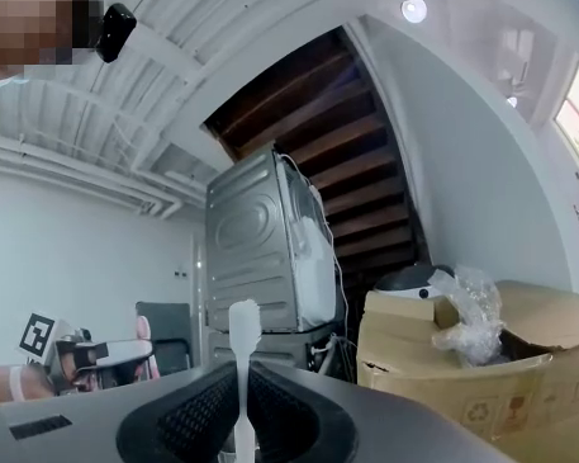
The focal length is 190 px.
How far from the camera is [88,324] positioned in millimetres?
1008

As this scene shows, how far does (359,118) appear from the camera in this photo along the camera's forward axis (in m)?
1.447

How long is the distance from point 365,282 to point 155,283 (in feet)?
7.890

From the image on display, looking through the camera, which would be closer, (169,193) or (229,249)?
(229,249)

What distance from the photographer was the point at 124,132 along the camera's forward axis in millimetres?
1333

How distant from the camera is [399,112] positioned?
1.390 m

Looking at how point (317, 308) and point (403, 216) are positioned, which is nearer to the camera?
point (317, 308)

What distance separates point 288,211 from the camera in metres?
0.785

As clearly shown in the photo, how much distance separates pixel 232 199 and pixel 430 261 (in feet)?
6.717

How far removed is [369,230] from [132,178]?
2.449 metres

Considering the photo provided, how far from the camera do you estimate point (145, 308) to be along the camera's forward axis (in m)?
1.440

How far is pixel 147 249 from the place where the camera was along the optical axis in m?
1.843

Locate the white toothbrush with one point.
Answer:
(242, 329)

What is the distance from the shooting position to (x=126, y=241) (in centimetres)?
164.1

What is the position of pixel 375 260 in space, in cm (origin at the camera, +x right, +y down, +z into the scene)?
(96.8, 30.1, 210.8)

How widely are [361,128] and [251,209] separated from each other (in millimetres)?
1152

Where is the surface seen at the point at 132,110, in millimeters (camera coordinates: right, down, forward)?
(-1257, -1105, 1207)

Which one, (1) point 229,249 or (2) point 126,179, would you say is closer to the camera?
(1) point 229,249
